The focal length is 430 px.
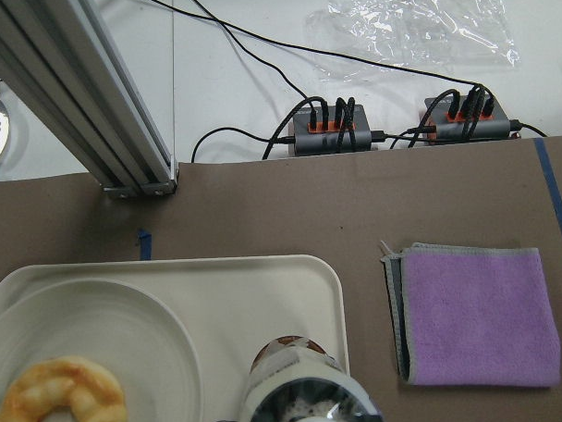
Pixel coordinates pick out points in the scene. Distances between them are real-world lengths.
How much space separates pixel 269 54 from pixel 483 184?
343 millimetres

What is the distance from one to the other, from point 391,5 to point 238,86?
26.5 cm

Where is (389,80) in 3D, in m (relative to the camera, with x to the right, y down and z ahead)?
(0.149, -0.179, 0.588)

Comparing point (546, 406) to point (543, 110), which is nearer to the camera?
point (546, 406)

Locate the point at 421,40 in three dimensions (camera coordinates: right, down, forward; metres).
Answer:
(0.202, -0.244, 0.613)

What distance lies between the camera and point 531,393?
35.9cm

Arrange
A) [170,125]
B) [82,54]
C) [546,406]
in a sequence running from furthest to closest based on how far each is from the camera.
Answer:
[170,125]
[546,406]
[82,54]

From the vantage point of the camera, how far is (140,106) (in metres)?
0.31

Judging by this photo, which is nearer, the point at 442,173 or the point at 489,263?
the point at 489,263

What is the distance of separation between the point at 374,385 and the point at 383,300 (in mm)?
72

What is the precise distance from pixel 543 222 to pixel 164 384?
376 millimetres

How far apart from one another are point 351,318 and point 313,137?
0.23 m

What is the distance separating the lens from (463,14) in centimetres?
62.9

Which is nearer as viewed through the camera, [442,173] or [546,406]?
[546,406]

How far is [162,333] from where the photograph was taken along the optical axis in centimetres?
36.0

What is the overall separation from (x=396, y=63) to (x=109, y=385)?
0.52 metres

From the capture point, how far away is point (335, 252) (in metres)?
0.40

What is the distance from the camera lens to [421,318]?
1.208 feet

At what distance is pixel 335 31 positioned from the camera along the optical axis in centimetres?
61.8

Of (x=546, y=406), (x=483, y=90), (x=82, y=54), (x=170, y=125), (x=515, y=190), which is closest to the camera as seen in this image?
(x=82, y=54)

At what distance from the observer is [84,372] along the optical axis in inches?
13.01

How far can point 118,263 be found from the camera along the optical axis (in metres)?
0.38

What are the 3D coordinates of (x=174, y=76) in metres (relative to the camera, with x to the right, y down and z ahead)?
(-0.148, -0.187, 0.592)
